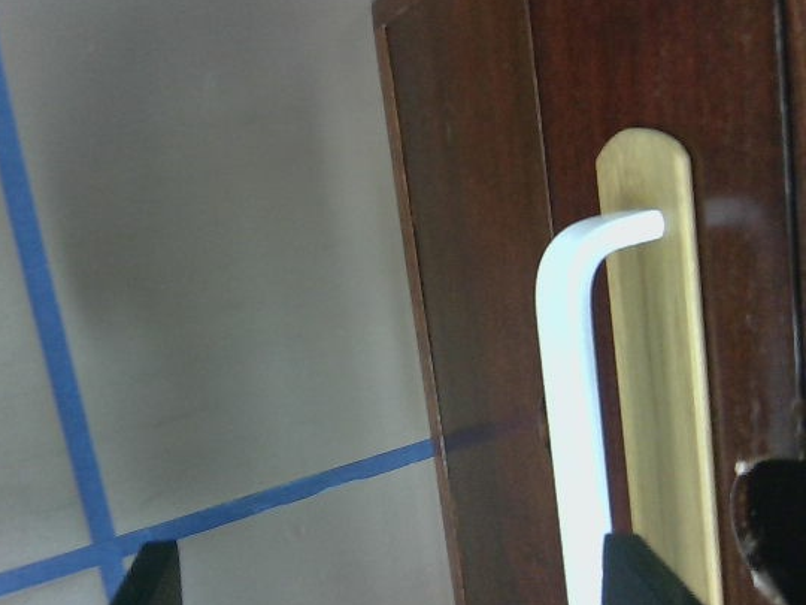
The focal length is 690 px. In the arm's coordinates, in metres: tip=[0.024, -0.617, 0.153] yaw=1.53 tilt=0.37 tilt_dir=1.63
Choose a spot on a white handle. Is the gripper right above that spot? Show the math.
White handle: at (572, 257)
Spot straight below the gripper: (233, 408)
Error right in the picture ≈ 0.049 m
Error up in the picture ≈ 0.067 m
Picture right, in the arm's axes = (cos(yaw), sin(yaw)) = (cos(1.53), sin(1.53)) = (0.041, 0.999)
Picture up, in the arm's axes = (-sin(yaw), cos(yaw)) = (-0.999, 0.041)
Move = error right × picture right + error up × picture up = 0.049 × (0.041, 0.999) + 0.067 × (-0.999, 0.041) = (-0.065, 0.052) m
Goal = tip + move = (0.024, -0.617) + (-0.065, 0.052) = (-0.041, -0.565) m
Length of the move = √((-0.065)² + 0.052²) = 0.083 m
Lined up (within 0.02 m)? 0.083 ≥ 0.02, so no
